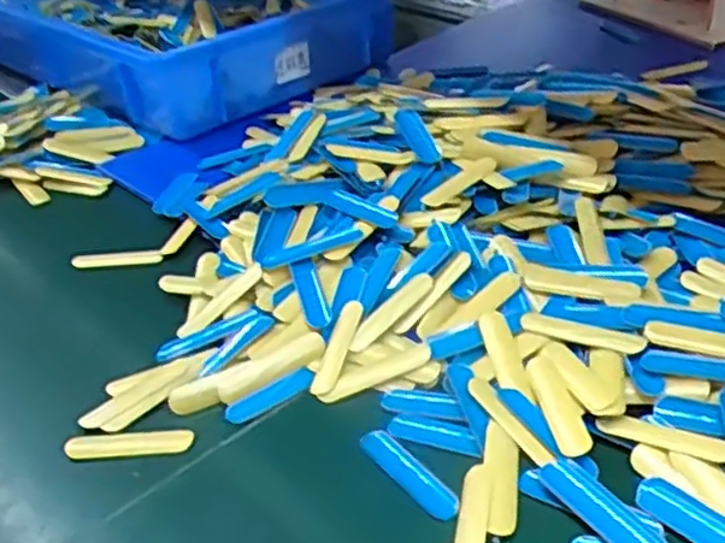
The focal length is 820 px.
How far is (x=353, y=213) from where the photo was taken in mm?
522

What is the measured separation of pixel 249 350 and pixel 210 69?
0.37 metres

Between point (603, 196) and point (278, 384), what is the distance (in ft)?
0.85

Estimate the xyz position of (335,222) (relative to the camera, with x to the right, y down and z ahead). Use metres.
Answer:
(-0.017, -0.031, 0.525)

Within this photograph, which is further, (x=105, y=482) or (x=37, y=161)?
(x=37, y=161)

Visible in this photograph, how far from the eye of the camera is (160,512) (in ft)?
1.22

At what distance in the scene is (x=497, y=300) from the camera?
45.5 cm

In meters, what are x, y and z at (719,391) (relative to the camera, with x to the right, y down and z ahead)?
(0.169, 0.057, 0.385)

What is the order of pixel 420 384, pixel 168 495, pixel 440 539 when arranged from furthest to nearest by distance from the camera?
pixel 420 384 → pixel 168 495 → pixel 440 539

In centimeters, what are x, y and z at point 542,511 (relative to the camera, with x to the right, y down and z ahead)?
(7.8, 10.4, 35.2)

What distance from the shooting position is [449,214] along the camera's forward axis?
0.52 meters

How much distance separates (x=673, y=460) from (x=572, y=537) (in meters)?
0.06

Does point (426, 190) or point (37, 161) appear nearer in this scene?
point (426, 190)

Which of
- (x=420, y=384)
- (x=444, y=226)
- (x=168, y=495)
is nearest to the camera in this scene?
(x=168, y=495)

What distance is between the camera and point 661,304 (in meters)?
0.45

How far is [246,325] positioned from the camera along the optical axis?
478 millimetres

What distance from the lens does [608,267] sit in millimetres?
471

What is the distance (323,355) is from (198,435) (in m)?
0.08

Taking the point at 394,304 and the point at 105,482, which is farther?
the point at 394,304

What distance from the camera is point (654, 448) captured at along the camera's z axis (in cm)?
36.5

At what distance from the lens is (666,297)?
462 mm

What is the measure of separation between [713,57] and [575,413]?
528 millimetres

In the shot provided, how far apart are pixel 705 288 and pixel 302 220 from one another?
0.827 feet
